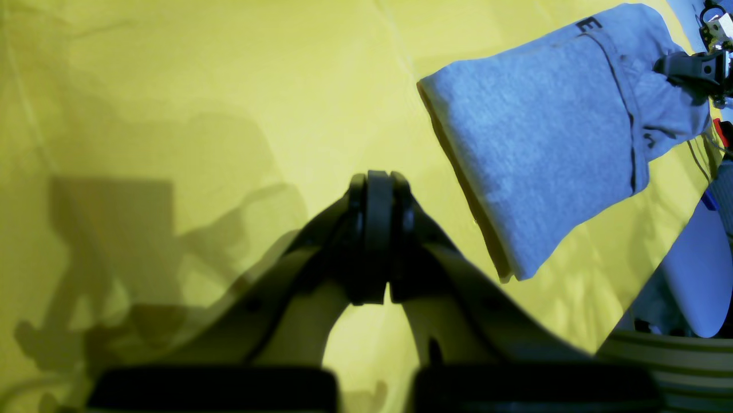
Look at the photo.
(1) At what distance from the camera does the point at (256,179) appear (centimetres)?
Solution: Roughly 17.6 cm.
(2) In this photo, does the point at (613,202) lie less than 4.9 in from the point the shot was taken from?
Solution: No.
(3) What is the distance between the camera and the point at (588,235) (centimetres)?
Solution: Roughly 30.4 cm.
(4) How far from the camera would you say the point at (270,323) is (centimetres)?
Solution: Roughly 6.1 cm.
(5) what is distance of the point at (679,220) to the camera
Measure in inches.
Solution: Roughly 15.1 in.
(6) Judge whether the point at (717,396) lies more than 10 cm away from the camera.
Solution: Yes.
